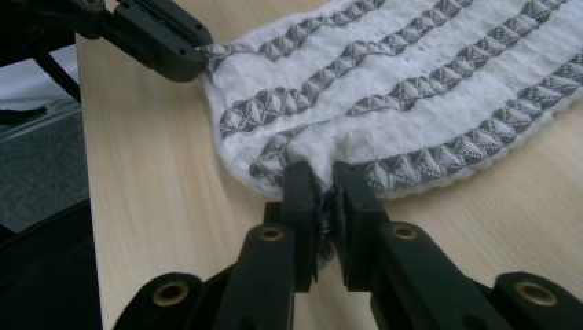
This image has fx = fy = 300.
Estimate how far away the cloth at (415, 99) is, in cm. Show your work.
True size ≈ 16.1 cm
Opposite edges: (209, 99), (574, 99)
Size in the image = 574 - 209 = 365 px
Distance = focal length · true size / size in the image = 300 · 16.1 / 365 = 13.2 cm
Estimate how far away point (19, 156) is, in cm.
98.7
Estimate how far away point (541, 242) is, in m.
0.111
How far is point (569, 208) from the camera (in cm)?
11.6
